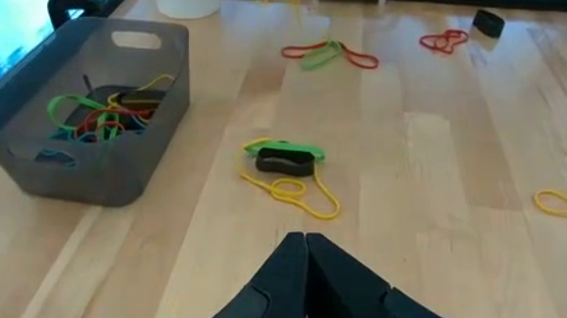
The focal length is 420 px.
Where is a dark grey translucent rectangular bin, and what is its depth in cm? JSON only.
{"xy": [84, 65], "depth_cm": 46.8}
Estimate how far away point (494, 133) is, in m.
0.434
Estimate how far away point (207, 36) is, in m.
0.588
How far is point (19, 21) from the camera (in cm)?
262.0
